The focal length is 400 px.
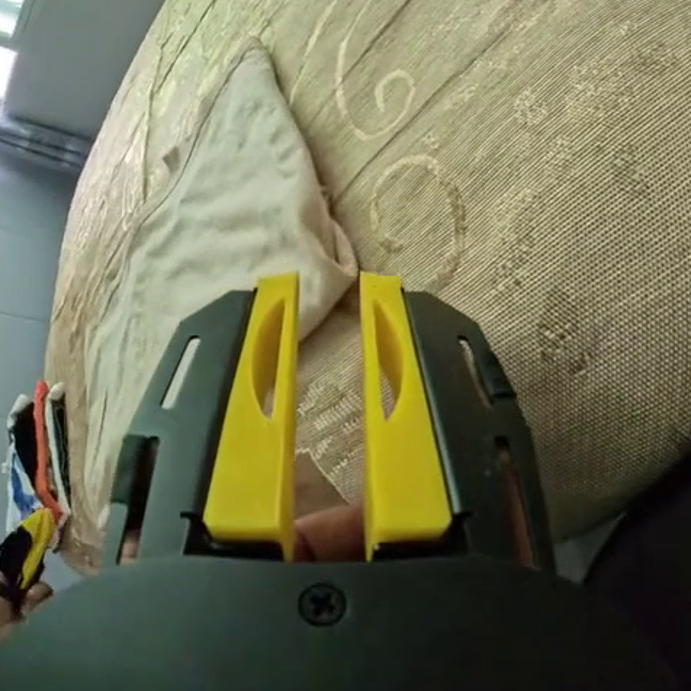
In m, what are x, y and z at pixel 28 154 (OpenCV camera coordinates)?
(-2.165, -1.233, 2.025)

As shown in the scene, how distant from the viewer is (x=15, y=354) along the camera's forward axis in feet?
5.809

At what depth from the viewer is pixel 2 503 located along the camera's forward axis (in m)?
1.489

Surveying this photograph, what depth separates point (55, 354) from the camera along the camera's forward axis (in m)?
1.245

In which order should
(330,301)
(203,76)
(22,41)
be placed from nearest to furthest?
(330,301) < (203,76) < (22,41)

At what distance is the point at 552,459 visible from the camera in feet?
0.509

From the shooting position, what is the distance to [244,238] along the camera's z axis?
32.2 cm

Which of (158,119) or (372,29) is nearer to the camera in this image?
(372,29)

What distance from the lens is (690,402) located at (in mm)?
117

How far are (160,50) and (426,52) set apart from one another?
1.136 m

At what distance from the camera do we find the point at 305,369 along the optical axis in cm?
26.2

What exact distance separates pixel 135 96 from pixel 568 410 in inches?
54.23

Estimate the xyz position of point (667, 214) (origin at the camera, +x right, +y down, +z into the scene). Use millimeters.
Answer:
(119, -45, 116)

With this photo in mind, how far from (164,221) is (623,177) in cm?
54.1

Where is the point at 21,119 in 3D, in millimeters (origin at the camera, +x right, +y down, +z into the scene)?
(-2207, -1457, 1908)

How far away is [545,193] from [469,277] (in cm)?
5.1

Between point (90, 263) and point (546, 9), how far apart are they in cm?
115.2

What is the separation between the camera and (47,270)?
6.702 feet

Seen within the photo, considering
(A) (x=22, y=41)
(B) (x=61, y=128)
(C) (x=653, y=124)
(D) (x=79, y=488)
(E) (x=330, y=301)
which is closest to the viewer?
(C) (x=653, y=124)

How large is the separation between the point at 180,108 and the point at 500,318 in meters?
0.706

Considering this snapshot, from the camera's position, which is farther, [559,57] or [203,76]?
[203,76]

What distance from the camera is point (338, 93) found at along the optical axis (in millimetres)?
287

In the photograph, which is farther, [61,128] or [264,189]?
[61,128]
